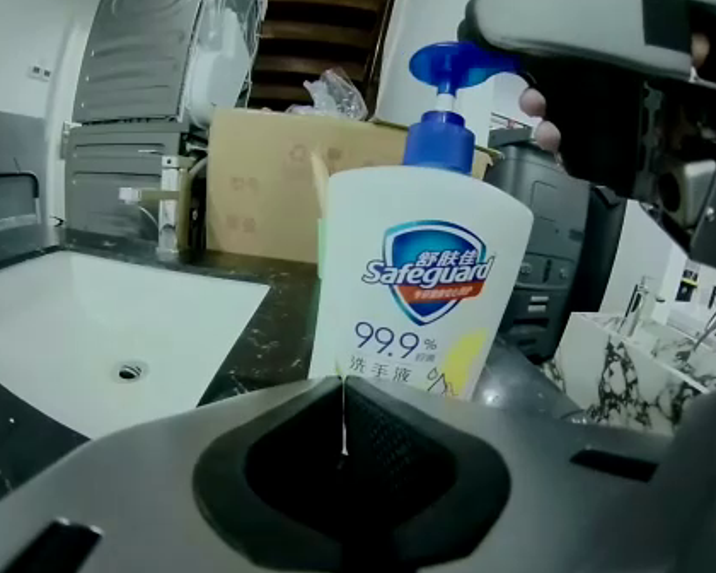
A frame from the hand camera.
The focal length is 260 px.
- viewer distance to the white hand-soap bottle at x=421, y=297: 106 millimeters
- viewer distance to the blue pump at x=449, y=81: 88 millimeters
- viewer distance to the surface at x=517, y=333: 953 millimeters
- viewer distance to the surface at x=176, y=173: 347 millimeters
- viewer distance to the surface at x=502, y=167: 798 millimeters
